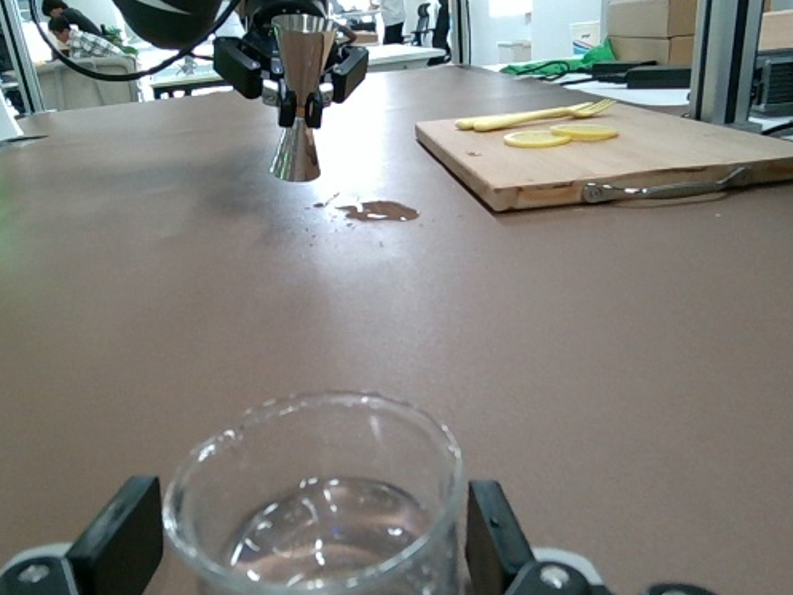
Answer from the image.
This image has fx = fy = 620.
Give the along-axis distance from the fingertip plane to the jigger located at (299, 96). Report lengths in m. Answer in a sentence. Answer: The approach depth from the fingertips to the jigger located at (299, 96) is about 0.303 m.
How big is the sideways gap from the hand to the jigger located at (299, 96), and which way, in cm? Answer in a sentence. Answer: The arm's lateral step to align the jaws with the jigger located at (299, 96) is 3.1 cm left.
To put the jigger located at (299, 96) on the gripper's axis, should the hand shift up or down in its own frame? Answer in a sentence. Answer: To aim directly at the jigger located at (299, 96), the end effector must shift, in its own frame, up.
